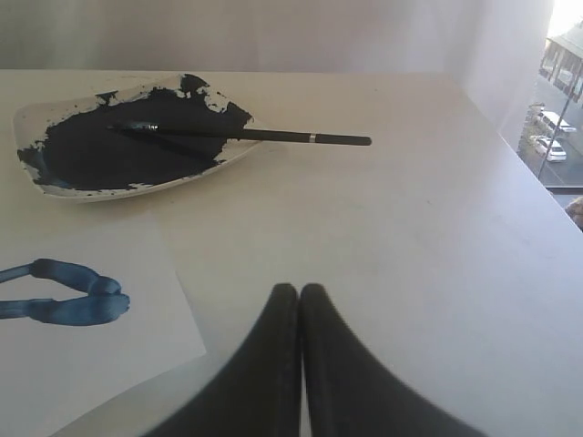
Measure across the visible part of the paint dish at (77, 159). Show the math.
Actual size ~ 24.8 cm
Edges: (22, 162), (251, 115)
Size in pixels = sqrt((251 - 22)**2 + (162 - 115)**2) = 234 px
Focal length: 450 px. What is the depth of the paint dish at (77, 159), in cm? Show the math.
Depth = focal length * actual size / size in pixels = 450 * 24.8 / 234 = 47.7 cm
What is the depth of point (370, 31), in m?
0.76
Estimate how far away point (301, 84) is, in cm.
69.2
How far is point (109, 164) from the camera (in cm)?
47.7
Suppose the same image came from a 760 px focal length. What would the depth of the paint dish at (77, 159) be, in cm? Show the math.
Depth = focal length * actual size / size in pixels = 760 * 24.8 / 234 = 80.5 cm
